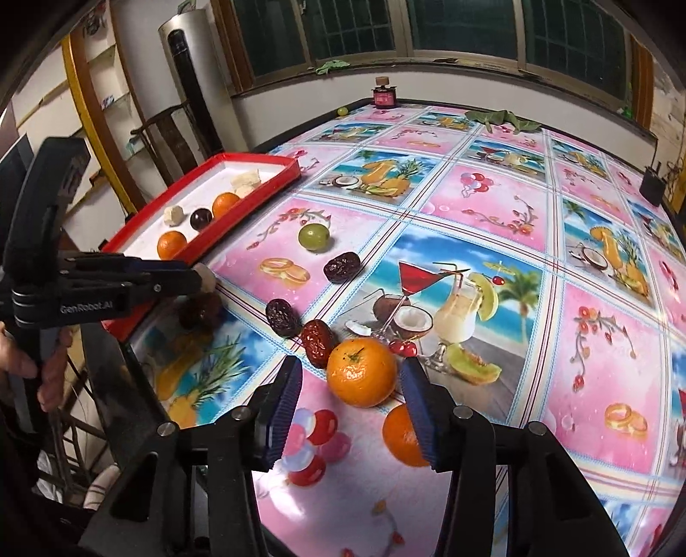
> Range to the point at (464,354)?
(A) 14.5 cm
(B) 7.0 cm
A
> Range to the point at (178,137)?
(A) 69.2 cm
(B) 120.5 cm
B
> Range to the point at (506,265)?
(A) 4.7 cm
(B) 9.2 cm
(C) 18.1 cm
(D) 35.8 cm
C
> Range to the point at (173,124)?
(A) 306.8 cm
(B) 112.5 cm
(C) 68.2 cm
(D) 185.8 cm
B
